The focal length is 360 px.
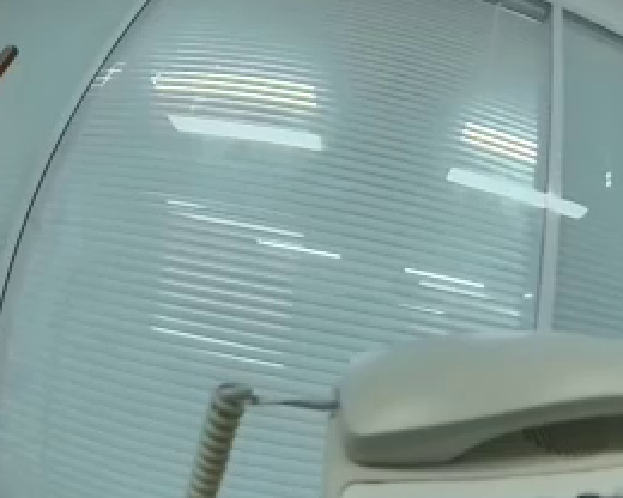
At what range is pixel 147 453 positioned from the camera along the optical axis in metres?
0.588

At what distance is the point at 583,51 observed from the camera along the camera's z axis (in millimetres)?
808

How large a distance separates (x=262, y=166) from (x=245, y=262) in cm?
19.5

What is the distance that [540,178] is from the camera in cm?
68.0

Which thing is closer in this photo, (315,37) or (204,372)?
(204,372)

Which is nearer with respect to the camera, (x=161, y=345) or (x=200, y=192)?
(x=161, y=345)

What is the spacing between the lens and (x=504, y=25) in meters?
0.852

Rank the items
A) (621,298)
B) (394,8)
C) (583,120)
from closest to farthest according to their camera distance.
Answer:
(621,298)
(583,120)
(394,8)

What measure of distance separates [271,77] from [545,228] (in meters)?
0.671

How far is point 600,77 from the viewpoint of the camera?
2.537 ft

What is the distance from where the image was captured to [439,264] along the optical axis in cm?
64.0

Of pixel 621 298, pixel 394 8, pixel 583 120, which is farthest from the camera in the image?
pixel 394 8

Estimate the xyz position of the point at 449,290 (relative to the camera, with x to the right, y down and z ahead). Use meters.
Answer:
(0.247, 0.072, 0.622)

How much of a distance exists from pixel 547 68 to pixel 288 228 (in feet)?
2.543

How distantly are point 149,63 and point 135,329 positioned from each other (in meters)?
0.620

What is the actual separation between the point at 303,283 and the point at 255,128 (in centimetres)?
34.6

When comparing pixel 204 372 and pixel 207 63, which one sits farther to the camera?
pixel 207 63

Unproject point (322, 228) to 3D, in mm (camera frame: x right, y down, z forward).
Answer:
(19, -38, 686)

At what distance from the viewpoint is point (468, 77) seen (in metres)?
0.787

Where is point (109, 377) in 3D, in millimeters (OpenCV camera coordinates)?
(-382, 214, 640)

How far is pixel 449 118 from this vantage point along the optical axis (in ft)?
2.454

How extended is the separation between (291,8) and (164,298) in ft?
2.469

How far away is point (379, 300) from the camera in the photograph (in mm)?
630
